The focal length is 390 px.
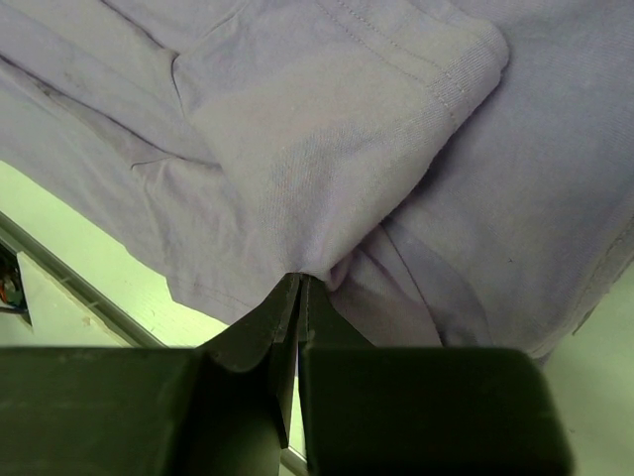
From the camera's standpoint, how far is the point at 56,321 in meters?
0.442

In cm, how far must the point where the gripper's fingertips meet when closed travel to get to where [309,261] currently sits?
1.2

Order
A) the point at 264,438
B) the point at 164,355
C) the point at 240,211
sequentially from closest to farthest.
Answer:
the point at 164,355 < the point at 264,438 < the point at 240,211

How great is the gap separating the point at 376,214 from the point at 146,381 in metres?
0.120

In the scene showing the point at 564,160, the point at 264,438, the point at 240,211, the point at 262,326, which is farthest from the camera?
the point at 240,211

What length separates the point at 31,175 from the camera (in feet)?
1.140

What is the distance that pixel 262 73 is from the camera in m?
0.177

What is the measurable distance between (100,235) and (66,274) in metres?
0.114

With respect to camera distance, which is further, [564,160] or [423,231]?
[423,231]

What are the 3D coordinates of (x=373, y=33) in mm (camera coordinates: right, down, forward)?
(21, -80, 146)

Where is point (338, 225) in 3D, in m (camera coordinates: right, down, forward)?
(0.008, -0.007, 0.149)

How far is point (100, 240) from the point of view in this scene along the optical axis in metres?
0.334

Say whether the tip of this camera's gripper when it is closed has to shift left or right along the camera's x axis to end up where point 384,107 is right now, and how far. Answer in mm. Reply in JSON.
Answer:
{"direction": "right", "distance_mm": 30}

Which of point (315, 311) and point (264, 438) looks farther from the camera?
point (315, 311)

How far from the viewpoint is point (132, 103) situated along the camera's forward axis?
24.2 cm

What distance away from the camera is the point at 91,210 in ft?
0.979

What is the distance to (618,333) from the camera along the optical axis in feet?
0.444

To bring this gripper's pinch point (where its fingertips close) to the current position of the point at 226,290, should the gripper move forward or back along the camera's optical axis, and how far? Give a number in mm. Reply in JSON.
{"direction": "forward", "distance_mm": 88}

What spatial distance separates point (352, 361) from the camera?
35 mm

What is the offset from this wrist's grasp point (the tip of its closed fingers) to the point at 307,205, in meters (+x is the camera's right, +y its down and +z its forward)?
(0.002, -0.032, 0.005)

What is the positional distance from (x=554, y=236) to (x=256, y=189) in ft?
0.376

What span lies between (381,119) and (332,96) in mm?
27

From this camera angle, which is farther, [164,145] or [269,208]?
[164,145]

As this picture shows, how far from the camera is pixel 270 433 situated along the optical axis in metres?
0.078

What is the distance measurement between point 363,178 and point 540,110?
0.203 feet

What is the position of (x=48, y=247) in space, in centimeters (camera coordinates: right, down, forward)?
(-28.5, 0.4, 40.6)

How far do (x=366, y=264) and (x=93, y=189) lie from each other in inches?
9.17
